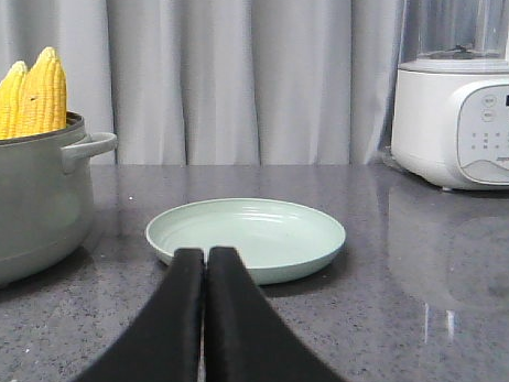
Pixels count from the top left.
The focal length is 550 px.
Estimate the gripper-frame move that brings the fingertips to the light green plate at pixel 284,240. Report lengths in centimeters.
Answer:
right: 8.3 cm, then down: 21.4 cm, then forward: 38.5 cm
